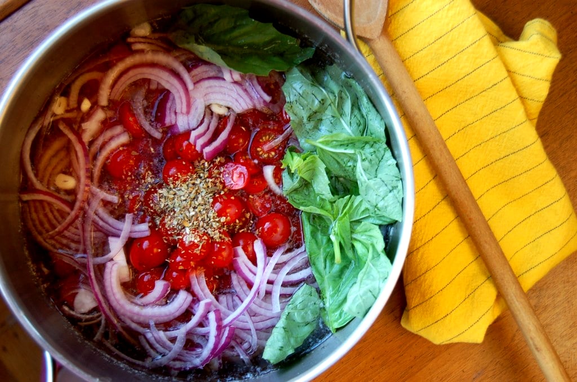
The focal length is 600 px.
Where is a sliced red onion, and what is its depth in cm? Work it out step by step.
Pixel: (81, 179)
Endpoints: (64, 230), (76, 132)
Apparent size = √((76 - 64)² + (230 - 132)²) = 99 px
Physical size ≈ 6.3 cm
Distance from the camera = focal length · physical size / apparent size = 600 · 6.3 / 99 = 38.2 cm
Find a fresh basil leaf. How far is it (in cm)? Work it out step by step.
Pixel: (236, 40)
Endpoints: (176, 22), (311, 55)
Apparent size = √((311 - 176)² + (55 - 22)²) = 139 px
Physical size ≈ 8.6 cm
Distance from the camera = focal length · physical size / apparent size = 600 · 8.6 / 139 = 37.1 cm
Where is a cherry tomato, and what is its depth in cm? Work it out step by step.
Pixel: (148, 251)
Endpoints: (133, 265), (163, 239)
Apparent size = √((163 - 133)² + (265 - 239)²) = 40 px
Physical size ≈ 2.5 cm
Distance from the camera = focal length · physical size / apparent size = 600 · 2.5 / 40 = 37.5 cm
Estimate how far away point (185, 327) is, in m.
0.385
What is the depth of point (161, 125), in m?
0.390
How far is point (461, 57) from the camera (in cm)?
37.4
